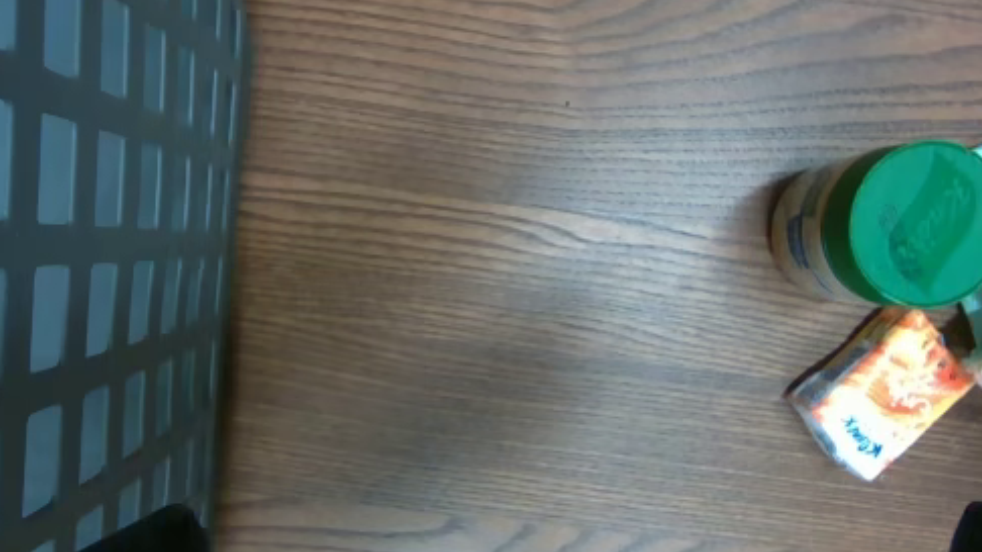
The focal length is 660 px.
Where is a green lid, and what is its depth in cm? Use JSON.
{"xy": [914, 219], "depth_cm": 23.9}
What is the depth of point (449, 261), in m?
0.329
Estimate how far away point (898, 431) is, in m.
0.319
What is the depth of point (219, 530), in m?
0.335
